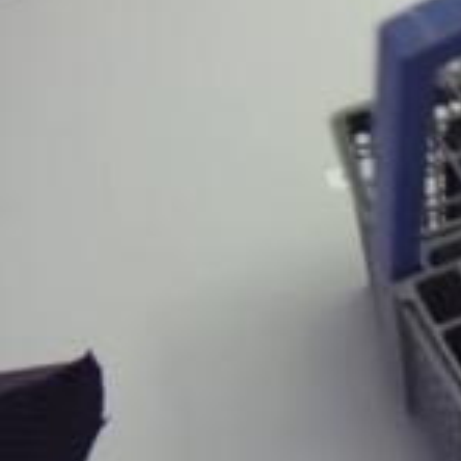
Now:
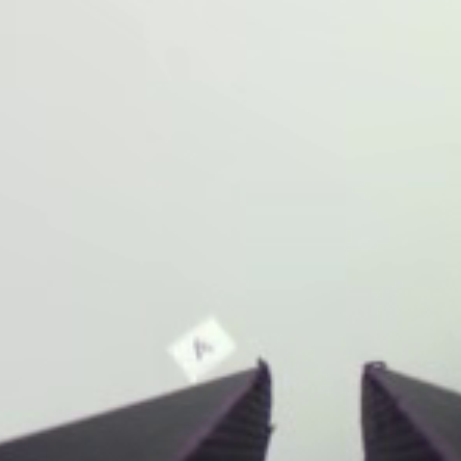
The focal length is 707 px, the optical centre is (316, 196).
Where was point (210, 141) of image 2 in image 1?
hidden
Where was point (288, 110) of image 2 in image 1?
hidden
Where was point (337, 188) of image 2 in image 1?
hidden
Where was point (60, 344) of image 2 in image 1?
[269, 155]
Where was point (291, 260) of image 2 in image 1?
hidden
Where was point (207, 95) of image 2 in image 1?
hidden
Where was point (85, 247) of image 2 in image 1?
[298, 115]
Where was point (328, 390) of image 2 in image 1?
hidden
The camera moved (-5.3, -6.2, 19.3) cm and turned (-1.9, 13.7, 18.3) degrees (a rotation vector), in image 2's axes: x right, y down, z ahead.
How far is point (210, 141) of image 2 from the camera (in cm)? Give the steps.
Same point in image 1: hidden, so can't triangulate
Depth by eye: about 26.3 cm
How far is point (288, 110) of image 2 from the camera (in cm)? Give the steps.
Same point in image 1: hidden, so can't triangulate
Depth by eye: about 26.5 cm
